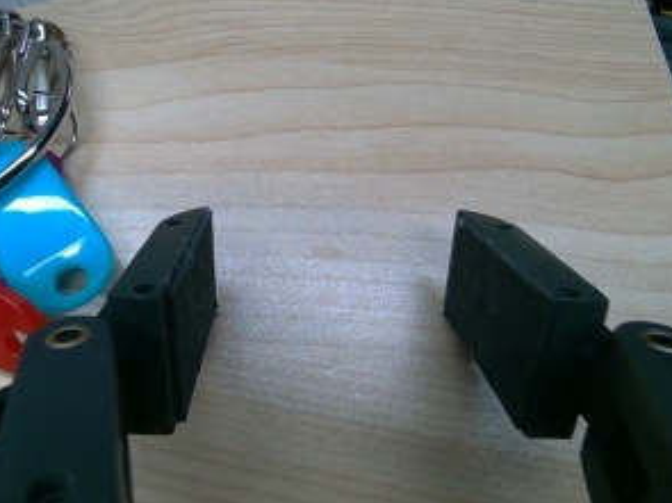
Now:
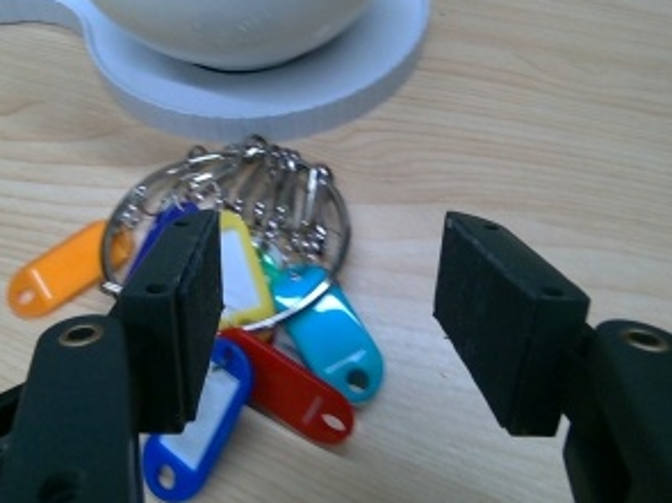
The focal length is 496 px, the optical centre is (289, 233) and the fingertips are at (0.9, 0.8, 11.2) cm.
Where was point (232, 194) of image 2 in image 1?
out of view
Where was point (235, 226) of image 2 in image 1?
out of view
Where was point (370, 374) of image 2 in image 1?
[91, 272]
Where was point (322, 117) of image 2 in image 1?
out of view
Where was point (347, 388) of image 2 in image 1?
[53, 293]
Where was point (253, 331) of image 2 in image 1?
out of view
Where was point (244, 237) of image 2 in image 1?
out of view
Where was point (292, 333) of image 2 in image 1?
out of view
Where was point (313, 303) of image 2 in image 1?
[7, 189]
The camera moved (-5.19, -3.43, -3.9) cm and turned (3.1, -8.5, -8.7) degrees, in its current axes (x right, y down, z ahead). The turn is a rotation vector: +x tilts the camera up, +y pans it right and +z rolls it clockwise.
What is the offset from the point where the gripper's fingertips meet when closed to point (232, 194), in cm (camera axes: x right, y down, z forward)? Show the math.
Same point in image 1: out of view, so can't triangulate
Estimated depth ~ 18.9 cm
Right of the camera = (x - centre x) * depth / focal length = (232 - 289) * 18.9 / 496 = -2.2 cm
Down from the camera = (y - centre y) * depth / focal length = (194 - 233) * 18.9 / 496 = -1.5 cm
Offset = (right, down, depth) - fingertips = (-2.2, -1.5, 18.9) - (0.9, 0.8, 11.2) = (-3.1, -2.3, 7.7) cm
Would the fingertips close on that exact spot? no
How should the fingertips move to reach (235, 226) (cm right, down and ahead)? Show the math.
Same point in image 1: out of view, so can't triangulate
Estimated depth ~ 16.7 cm
Right of the camera = (x - centre x) * depth / focal length = (235 - 289) * 16.7 / 496 = -1.8 cm
Down from the camera = (y - centre y) * depth / focal length = (226 - 233) * 16.7 / 496 = -0.2 cm
Offset = (right, down, depth) - fingertips = (-1.8, -0.2, 16.7) - (0.9, 0.8, 11.2) = (-2.7, -1.0, 5.5) cm
Would the fingertips close on that exact spot? no
